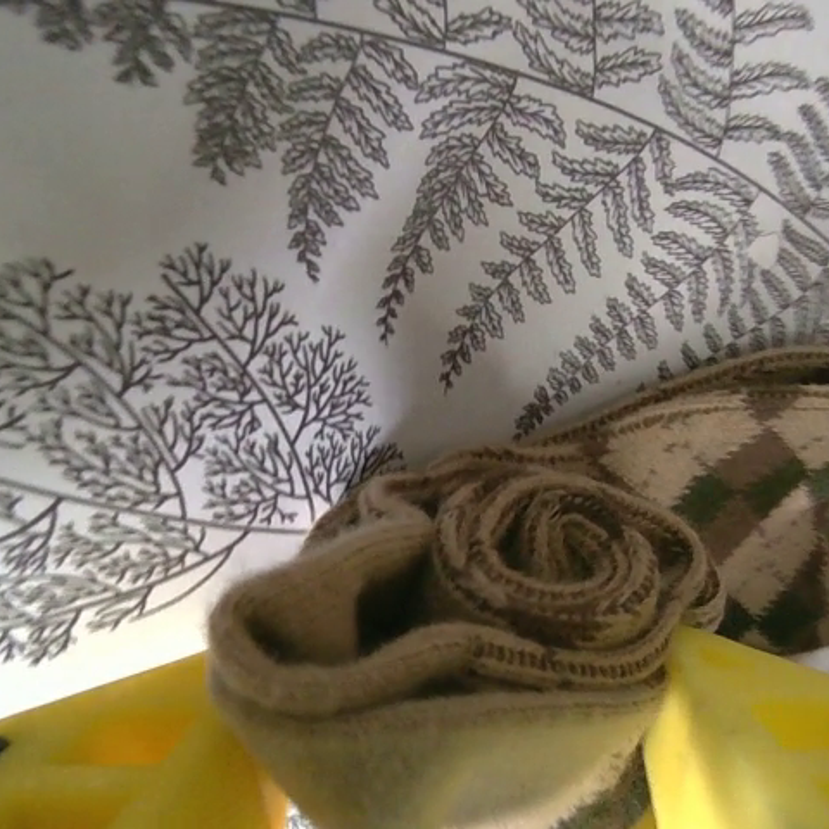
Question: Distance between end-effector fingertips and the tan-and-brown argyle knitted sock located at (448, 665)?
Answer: 2.8 centimeters, roughly.

